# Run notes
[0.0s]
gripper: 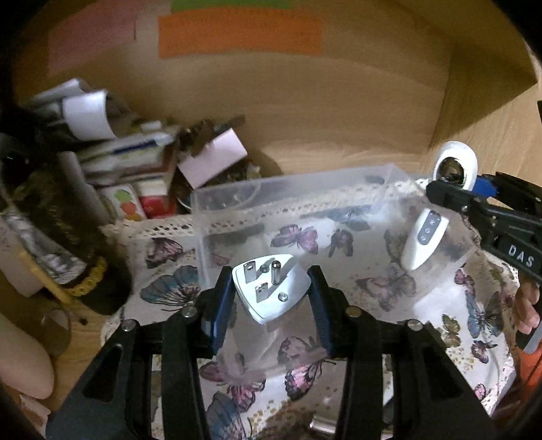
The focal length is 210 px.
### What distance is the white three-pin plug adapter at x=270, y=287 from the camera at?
I'd say 10.1 cm.

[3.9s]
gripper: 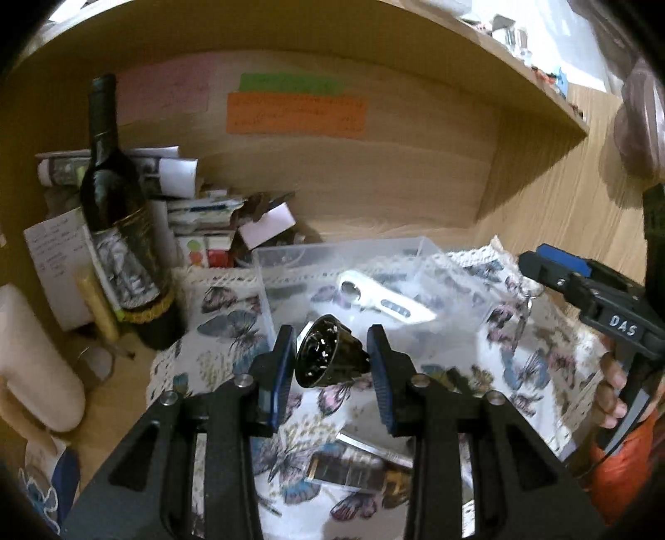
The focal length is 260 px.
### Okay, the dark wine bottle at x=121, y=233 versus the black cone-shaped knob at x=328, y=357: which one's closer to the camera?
The black cone-shaped knob is the nearer one.

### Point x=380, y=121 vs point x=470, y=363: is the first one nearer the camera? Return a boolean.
False

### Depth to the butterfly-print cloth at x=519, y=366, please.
Around 26.0 cm.

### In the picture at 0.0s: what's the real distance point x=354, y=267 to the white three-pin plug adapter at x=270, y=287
Just about 14.7 cm.

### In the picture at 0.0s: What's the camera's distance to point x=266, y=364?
I'd say 14.2 cm.

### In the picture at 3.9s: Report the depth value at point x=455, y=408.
Close to 6.1 cm.

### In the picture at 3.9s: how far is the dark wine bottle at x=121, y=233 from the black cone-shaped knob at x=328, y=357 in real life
My estimate is 19.4 cm.

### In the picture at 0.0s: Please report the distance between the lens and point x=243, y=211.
Approximately 22.7 cm.

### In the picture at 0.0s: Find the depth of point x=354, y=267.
Estimated at 21.5 cm.

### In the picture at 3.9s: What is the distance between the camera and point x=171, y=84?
Depth: 22.8 cm.

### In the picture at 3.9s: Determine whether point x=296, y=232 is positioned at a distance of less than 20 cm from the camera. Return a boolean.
False

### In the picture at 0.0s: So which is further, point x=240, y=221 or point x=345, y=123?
Probably point x=345, y=123.

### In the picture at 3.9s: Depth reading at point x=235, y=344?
The camera is 25.3 cm from point x=235, y=344.

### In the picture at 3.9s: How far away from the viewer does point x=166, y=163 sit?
The camera is 19.8 cm from point x=166, y=163.

